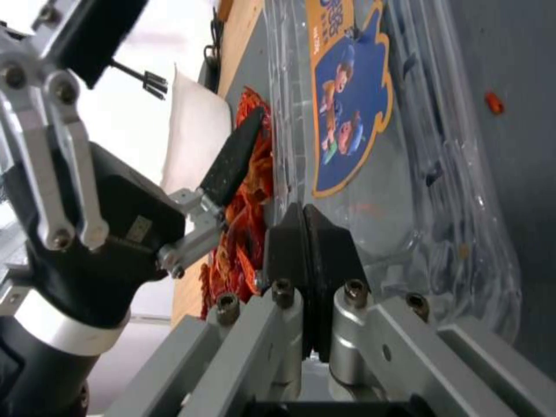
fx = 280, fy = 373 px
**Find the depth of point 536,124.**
around 85 mm

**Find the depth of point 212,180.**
around 194 mm

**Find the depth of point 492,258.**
around 88 mm

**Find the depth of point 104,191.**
around 124 mm

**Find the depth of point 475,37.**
around 103 mm

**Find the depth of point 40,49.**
around 94 mm

